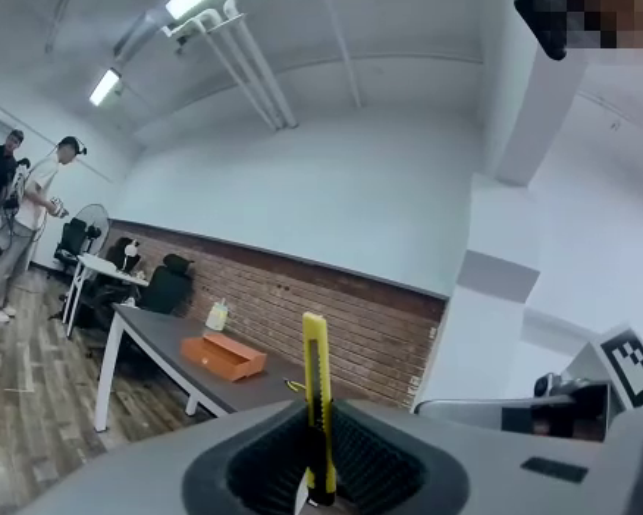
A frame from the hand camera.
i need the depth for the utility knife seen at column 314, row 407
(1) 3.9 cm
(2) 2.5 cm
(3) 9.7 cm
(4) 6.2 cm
3
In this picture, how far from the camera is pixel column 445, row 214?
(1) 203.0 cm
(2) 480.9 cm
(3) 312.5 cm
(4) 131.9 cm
4
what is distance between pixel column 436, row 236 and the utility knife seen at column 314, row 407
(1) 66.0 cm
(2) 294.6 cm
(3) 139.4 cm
3
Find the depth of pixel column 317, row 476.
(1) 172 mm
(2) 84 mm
2
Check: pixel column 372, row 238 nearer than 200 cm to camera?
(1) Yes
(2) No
1
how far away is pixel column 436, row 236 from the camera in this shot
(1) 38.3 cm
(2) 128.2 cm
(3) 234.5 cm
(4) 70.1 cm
2
